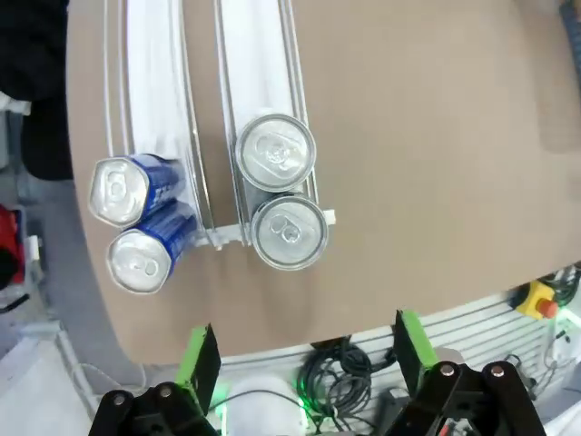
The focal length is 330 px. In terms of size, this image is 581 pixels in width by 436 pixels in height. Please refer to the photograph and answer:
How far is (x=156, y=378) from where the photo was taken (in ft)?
4.50

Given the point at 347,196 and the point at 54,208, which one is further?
the point at 54,208

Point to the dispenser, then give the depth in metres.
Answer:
(256, 63), 0.337 metres

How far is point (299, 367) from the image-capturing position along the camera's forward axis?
564 millimetres

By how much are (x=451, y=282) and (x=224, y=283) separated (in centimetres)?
30.6

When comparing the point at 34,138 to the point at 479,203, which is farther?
the point at 34,138

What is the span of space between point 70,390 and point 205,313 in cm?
151.9

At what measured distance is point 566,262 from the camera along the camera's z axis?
44.4cm

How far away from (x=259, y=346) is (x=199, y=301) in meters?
0.10

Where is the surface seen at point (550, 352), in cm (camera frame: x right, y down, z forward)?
(69.0, 34.4, 62.9)

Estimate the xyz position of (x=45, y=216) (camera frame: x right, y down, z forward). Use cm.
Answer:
(-110.3, -3.0, 119.9)

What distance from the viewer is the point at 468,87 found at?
1.214 feet

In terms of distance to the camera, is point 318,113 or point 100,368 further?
point 100,368

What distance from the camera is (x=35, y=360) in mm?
1078

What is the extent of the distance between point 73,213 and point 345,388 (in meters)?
1.27

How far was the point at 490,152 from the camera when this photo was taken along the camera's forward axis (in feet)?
1.28

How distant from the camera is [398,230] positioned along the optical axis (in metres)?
0.40

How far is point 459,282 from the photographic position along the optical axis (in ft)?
1.38
